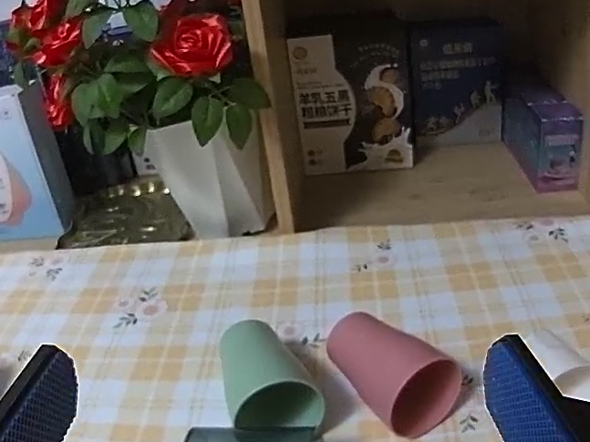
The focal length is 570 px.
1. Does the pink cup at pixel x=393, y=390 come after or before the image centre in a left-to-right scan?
after
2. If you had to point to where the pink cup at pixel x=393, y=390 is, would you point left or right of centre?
right
